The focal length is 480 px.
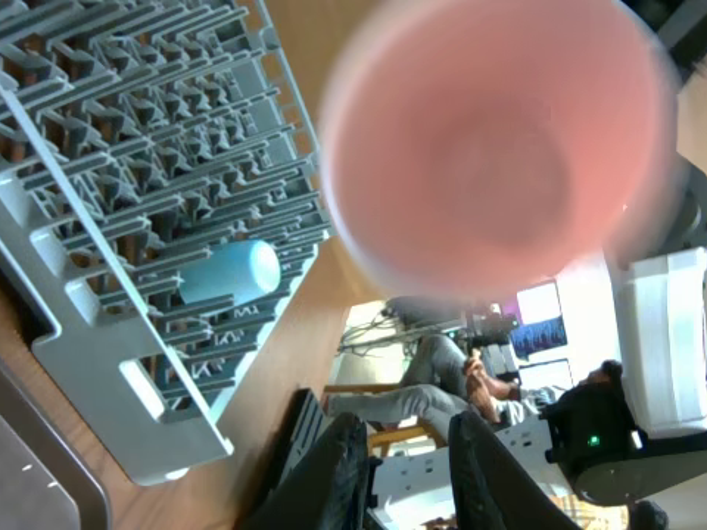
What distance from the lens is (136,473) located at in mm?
426

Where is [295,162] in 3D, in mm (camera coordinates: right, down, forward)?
(-90, -163, 778)

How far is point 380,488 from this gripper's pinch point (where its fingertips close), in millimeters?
440

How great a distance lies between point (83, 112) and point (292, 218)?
0.330m

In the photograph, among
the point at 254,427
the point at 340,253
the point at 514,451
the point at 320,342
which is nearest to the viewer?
the point at 514,451

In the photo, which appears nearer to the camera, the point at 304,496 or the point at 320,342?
the point at 304,496

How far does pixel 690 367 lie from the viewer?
0.336 metres

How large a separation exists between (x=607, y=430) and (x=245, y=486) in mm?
403

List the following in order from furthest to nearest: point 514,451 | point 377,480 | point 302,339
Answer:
1. point 302,339
2. point 377,480
3. point 514,451

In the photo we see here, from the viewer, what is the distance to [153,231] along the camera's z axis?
52.6cm

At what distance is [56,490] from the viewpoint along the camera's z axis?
369mm

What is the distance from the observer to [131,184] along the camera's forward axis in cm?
49.6

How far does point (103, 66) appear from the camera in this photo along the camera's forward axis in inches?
18.94

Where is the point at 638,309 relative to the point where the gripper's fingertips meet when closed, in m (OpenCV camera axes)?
(0.192, -0.002, 0.223)

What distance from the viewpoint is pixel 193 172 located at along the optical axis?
1.907 ft

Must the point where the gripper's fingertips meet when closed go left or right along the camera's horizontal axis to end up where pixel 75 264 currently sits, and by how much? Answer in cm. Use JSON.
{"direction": "left", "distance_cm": 20.4}

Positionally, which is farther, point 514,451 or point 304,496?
point 514,451

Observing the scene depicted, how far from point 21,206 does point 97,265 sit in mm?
58

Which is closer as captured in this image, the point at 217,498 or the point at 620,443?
the point at 620,443

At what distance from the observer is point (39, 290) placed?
35.3cm

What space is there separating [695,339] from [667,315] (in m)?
0.032

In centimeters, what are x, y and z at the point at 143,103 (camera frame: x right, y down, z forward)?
(-22.2, -17.2, 53.4)

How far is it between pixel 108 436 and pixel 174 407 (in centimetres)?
6.3

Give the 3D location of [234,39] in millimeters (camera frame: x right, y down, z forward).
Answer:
(-163, -316, 685)

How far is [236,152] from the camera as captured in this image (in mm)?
678

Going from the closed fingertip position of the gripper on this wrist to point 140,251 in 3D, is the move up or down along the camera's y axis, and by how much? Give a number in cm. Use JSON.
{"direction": "up", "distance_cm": 4.7}

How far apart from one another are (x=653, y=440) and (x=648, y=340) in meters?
0.106
